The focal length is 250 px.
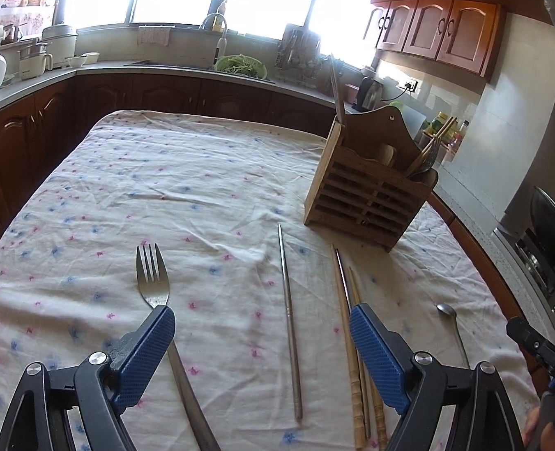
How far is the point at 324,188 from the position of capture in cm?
31.0

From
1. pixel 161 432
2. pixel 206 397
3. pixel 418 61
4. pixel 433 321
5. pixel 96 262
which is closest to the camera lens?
pixel 161 432

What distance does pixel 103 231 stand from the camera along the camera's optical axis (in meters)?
0.222

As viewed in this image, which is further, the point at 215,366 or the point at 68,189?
the point at 68,189

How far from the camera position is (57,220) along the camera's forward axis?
0.677ft

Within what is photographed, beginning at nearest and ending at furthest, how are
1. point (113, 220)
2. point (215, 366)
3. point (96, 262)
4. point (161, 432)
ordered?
1. point (161, 432)
2. point (215, 366)
3. point (96, 262)
4. point (113, 220)

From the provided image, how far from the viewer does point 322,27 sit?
150.5 centimetres

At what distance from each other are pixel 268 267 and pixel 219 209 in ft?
0.336

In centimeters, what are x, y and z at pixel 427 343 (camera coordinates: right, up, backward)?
(17.9, -13.4, -23.6)

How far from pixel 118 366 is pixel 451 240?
0.589m

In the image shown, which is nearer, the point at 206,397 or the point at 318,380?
the point at 206,397

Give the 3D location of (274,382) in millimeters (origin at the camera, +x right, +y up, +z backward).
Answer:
(0, -118, -166)

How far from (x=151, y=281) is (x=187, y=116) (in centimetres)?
43.8

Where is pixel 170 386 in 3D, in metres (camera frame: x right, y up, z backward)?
(-0.072, -0.111, -0.138)

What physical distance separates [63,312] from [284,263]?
0.221 m

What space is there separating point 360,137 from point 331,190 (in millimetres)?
92

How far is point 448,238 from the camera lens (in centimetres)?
46.1

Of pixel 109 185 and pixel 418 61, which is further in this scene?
pixel 418 61

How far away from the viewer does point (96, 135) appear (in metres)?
0.382

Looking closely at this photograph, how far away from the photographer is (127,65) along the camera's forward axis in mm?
980

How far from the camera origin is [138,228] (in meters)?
0.241

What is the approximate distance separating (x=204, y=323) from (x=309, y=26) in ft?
6.879

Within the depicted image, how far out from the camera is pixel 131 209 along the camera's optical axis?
0.260 m
